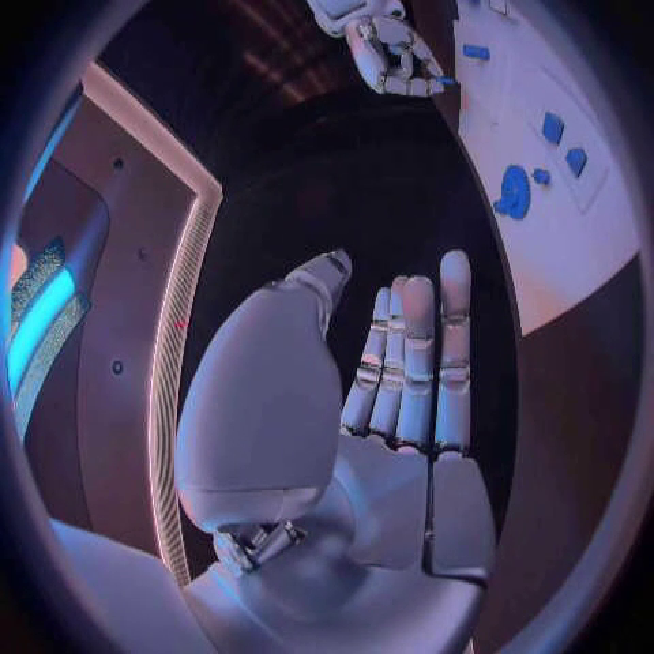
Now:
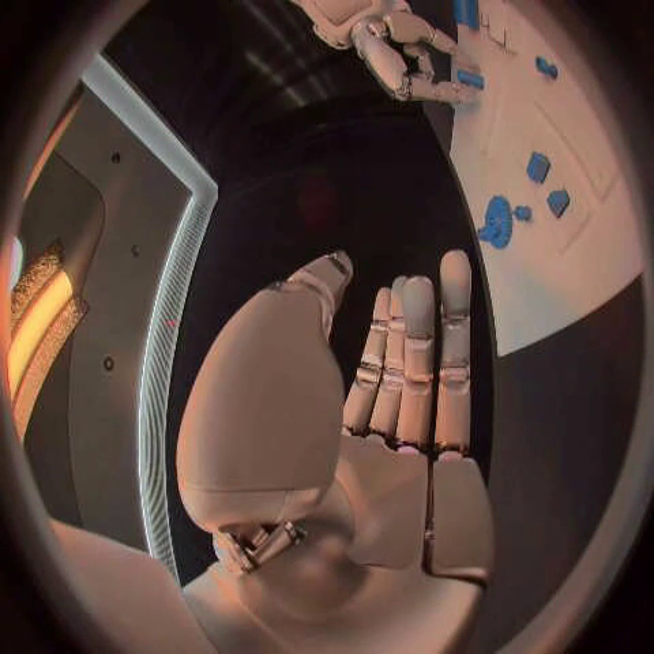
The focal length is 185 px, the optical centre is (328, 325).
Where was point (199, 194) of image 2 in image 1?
[203, 194]
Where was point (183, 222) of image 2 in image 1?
[188, 224]
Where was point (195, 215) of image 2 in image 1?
[200, 216]
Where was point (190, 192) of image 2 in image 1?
[193, 193]
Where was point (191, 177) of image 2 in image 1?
[194, 178]
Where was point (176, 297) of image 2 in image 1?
[184, 297]
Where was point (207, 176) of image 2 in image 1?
[210, 176]
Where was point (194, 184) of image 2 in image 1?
[197, 185]
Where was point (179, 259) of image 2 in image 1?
[185, 260]
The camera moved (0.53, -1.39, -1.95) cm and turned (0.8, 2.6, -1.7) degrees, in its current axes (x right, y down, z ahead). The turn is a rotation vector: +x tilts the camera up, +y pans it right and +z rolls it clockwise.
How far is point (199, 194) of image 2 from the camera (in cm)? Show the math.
Same point in image 1: (203, 194)
Lens distortion: too large to triangulate
Depth by eye ≈ 131.8 cm
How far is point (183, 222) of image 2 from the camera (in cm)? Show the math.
Same point in image 1: (188, 224)
Lens distortion: too large to triangulate
Depth by eye ≈ 120.9 cm
